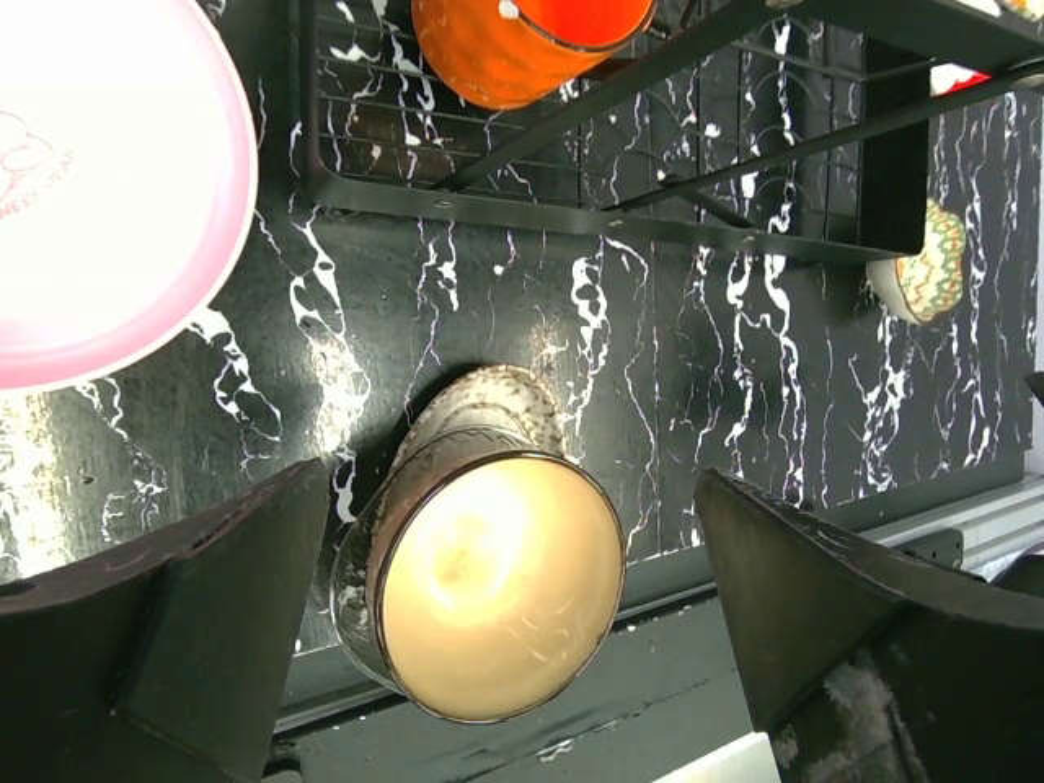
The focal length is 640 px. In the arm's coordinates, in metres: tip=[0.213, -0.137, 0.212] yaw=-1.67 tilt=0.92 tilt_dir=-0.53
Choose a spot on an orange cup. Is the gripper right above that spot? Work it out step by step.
Orange cup: at (501, 53)
Spot straight below the gripper: (329, 415)
Error right in the image ~ 0.054 m
Error up in the image ~ 0.160 m
Image right, in the arm's axes = (cos(yaw), sin(yaw)) = (cos(-1.67), sin(-1.67)) = (-0.099, -0.995)
Image up, in the arm's axes = (-sin(yaw), cos(yaw)) = (0.995, -0.099)
Move = error right * image right + error up * image up = 0.054 * (-0.099, -0.995) + 0.160 * (0.995, -0.099) = (0.154, -0.070) m
New position = tip + move = (0.213, -0.137) + (0.154, -0.070) = (0.367, -0.207) m
Length of the move = sqrt(0.154**2 + (-0.070)**2) = 0.169 m
Lined up (within 0.02 m)? 0.169 >= 0.02, so no
